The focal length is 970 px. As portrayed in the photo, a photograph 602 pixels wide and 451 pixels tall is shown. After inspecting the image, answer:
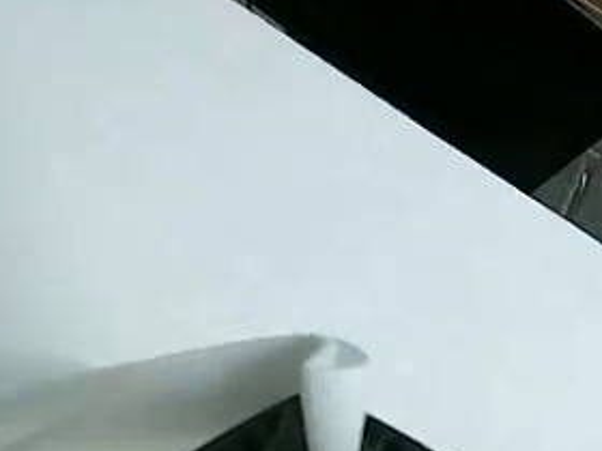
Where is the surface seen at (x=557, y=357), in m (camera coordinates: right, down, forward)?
(0.104, 0.054, 0.385)

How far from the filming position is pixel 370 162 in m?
0.40

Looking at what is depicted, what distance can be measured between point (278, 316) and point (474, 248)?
0.302 ft

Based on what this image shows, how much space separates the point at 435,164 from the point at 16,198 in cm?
16.8

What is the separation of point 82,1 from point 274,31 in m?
0.08

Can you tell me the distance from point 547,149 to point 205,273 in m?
0.88

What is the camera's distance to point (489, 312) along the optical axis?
15.18 inches

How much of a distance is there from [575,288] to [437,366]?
0.08 metres

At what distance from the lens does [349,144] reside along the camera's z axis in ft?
1.32

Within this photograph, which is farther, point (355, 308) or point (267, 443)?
point (355, 308)

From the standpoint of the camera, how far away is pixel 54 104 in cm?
37.4

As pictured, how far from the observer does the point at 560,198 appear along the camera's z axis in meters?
1.38

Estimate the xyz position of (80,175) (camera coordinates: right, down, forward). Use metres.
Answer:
(-0.080, -0.018, 0.364)

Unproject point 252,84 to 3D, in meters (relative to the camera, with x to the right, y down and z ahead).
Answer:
(-0.019, -0.057, 0.404)

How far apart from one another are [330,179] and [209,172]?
0.160ft

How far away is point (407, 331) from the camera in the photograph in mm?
371

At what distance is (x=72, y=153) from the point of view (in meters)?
0.37

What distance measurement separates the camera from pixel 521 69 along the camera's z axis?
3.604 feet

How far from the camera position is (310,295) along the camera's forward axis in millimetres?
367
